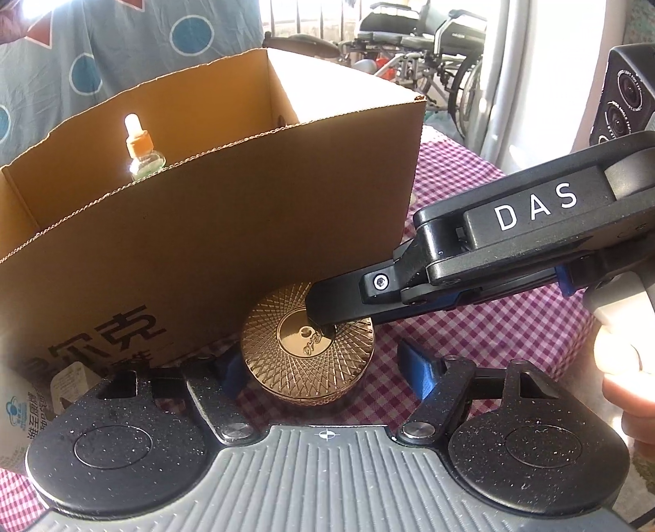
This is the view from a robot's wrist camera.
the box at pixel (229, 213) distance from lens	10.8 cm.
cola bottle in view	No.
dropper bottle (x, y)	(141, 154)
